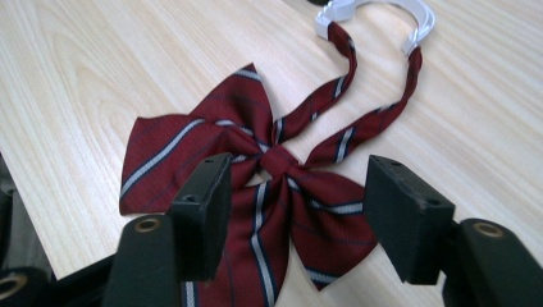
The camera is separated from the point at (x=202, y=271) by 0.072 m.
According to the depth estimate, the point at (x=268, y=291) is 0.136 m from the camera.
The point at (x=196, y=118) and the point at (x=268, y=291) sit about 0.102 m from each other.
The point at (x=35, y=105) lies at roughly 0.193 m from the camera.
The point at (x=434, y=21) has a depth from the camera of 0.177 m.
